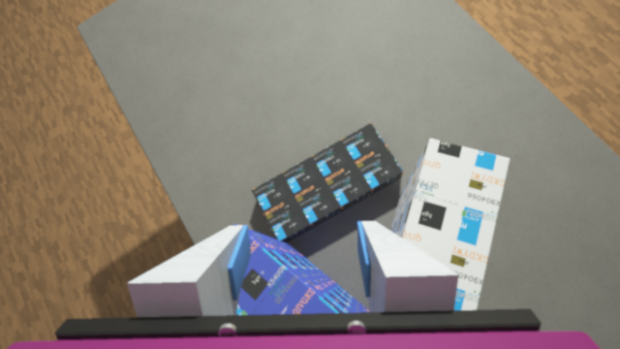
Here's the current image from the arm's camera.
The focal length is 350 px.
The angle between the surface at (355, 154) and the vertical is 90°.
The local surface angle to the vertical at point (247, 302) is 90°.
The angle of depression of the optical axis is 73°.
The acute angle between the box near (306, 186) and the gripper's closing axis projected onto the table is 27°.
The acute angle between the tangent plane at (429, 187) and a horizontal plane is 0°.
